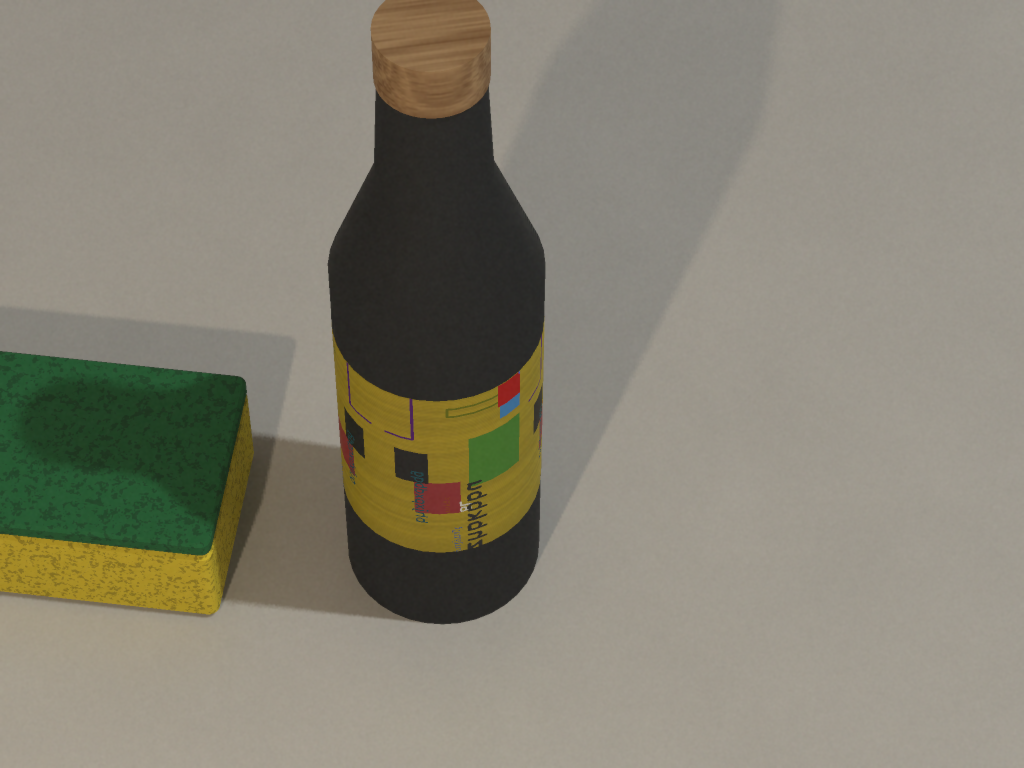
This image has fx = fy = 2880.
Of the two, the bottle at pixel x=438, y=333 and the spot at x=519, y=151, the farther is the spot at x=519, y=151.
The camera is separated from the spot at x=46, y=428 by 880mm.
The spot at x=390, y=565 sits 866mm from the camera.
